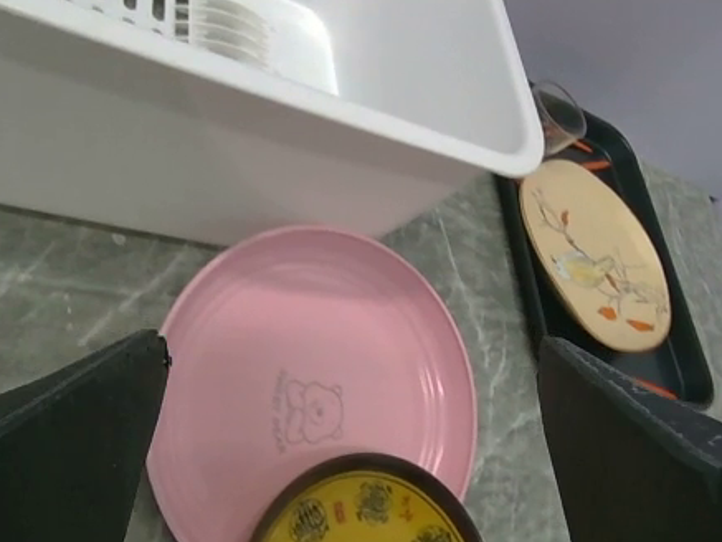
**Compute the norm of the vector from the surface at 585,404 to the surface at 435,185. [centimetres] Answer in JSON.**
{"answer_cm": 21.9}

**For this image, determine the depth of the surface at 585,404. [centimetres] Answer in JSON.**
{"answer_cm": 11.4}

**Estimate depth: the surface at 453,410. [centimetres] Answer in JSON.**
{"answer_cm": 39.5}

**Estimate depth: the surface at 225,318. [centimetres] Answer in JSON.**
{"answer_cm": 34.0}

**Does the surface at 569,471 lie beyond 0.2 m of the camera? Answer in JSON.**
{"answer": false}

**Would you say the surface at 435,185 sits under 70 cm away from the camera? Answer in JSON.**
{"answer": true}

